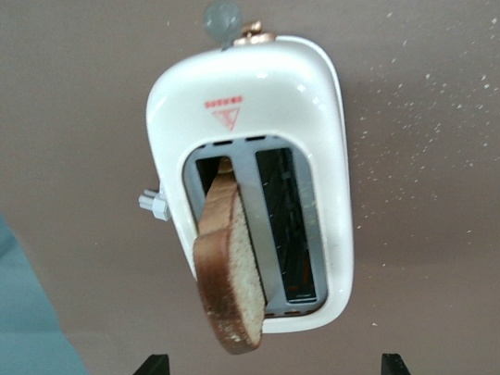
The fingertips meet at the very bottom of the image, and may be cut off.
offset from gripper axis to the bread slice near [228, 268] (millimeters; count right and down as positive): (-29, -35)
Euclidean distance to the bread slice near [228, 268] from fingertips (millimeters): 59
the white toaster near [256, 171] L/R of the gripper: left
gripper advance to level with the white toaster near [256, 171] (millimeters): 83
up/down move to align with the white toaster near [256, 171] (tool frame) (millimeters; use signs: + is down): -91
